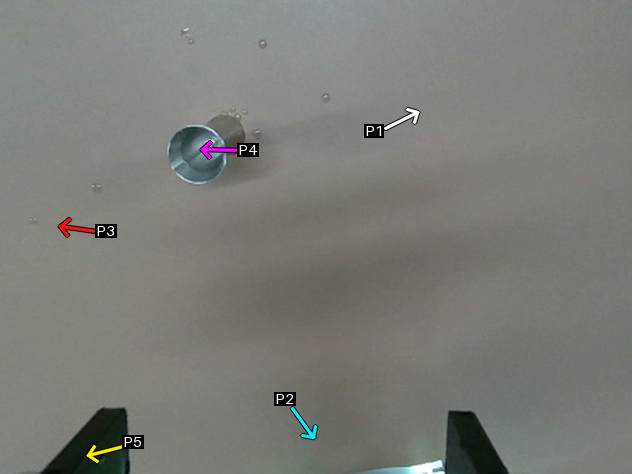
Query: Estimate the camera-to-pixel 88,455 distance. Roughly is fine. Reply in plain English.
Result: Depth: 13 centimetres.
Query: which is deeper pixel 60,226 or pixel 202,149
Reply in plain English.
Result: The farther one is pixel 60,226.
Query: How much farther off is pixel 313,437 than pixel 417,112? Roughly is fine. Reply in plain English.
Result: Just about 12 centimetres.
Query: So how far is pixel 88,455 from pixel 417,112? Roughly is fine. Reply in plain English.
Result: Roughly 46 centimetres.
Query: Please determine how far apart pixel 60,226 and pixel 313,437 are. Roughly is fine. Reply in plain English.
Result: Somewhere around 37 centimetres.
